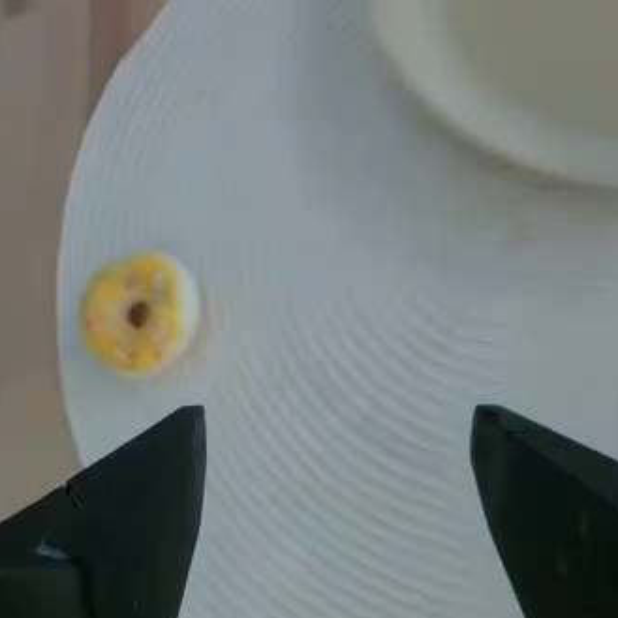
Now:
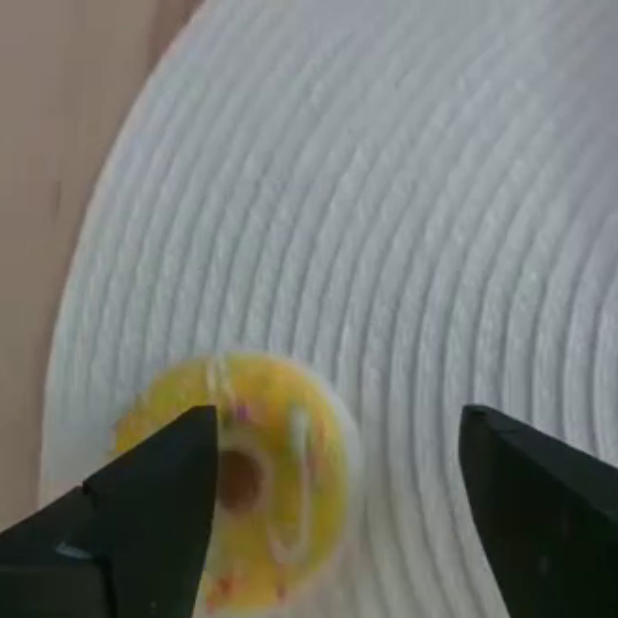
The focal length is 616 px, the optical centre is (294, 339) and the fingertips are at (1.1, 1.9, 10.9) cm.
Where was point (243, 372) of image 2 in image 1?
[146, 262]
